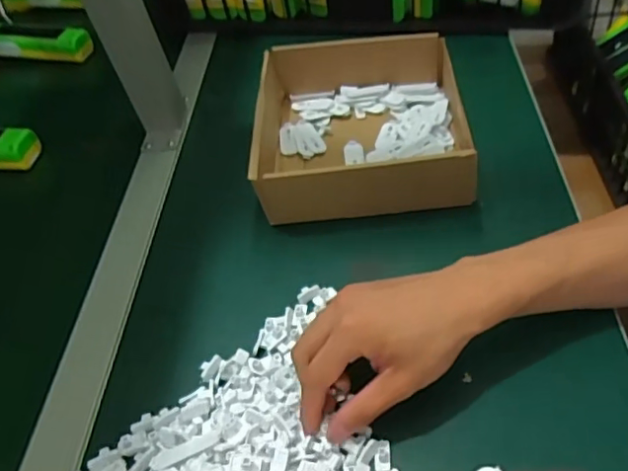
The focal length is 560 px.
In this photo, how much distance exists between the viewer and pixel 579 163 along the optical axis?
834 millimetres

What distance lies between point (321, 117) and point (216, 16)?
0.900 ft

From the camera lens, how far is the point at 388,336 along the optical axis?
1.145 ft

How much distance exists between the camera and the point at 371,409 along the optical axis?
0.36 meters

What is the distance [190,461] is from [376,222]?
0.821 ft

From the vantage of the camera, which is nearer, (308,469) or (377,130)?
(308,469)

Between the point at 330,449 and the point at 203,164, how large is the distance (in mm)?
341

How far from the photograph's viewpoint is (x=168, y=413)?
41.5 centimetres

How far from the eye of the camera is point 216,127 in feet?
2.13

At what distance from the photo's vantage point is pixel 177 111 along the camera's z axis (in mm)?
644

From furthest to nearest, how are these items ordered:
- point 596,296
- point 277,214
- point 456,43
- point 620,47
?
point 620,47 → point 456,43 → point 277,214 → point 596,296

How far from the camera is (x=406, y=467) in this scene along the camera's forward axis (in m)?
0.37

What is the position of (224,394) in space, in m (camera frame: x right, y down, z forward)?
(-0.059, 0.112, 0.411)

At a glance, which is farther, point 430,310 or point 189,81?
point 189,81

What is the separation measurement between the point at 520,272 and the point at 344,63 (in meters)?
0.35

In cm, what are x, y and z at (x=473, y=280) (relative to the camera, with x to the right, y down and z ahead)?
(10.9, 3.0, 36.4)

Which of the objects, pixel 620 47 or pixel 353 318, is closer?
pixel 353 318

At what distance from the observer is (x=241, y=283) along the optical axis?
0.52 m

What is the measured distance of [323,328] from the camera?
0.37m

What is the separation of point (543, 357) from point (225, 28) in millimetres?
610

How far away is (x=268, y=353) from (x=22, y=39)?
59.2 cm

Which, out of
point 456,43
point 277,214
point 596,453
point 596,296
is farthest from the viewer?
point 456,43

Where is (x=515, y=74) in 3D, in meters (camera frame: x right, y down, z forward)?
(0.265, -0.210, 0.685)
